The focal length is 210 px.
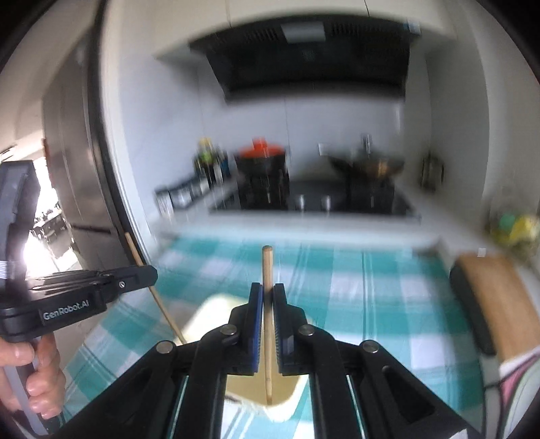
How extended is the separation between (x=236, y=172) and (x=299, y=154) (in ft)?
1.223

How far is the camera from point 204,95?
96.0 cm

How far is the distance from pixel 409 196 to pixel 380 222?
1.089 feet

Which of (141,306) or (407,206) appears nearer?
(141,306)

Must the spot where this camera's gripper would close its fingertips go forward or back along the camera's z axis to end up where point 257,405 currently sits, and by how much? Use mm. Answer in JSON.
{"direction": "forward", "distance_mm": 26}

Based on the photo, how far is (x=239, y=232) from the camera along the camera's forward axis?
2.092 feet

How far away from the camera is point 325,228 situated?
1.874 ft

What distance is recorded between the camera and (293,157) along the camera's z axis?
1039 mm

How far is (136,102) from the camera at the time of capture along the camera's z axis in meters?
0.572

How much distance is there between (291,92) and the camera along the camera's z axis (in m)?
0.794

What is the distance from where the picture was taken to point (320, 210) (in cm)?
67.2

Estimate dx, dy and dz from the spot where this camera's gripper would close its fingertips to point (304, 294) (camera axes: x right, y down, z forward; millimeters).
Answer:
(84, 99, 311)

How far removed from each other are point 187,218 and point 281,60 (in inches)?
30.49

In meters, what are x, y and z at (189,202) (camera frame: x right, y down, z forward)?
(-0.334, -0.136, 0.855)

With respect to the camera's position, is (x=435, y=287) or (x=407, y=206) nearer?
(x=435, y=287)

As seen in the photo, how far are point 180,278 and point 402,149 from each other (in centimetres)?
113.1

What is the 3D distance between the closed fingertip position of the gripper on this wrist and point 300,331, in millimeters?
49

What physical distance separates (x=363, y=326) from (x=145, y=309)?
495 mm

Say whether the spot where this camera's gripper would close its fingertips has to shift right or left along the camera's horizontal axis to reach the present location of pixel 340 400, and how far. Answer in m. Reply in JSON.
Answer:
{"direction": "right", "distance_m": 0.021}

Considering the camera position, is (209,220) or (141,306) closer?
(141,306)

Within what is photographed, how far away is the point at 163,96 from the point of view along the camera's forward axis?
2.318ft

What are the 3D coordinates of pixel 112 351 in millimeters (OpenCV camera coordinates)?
(-342, 263, 308)

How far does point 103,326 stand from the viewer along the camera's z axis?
365mm

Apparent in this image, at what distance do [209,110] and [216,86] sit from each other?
0.507 ft

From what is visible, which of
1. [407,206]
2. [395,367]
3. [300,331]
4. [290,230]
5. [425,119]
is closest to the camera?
[395,367]

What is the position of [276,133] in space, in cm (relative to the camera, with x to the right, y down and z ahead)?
(5.4, -52.3, 99.6)

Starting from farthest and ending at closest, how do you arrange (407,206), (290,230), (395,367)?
(407,206)
(290,230)
(395,367)
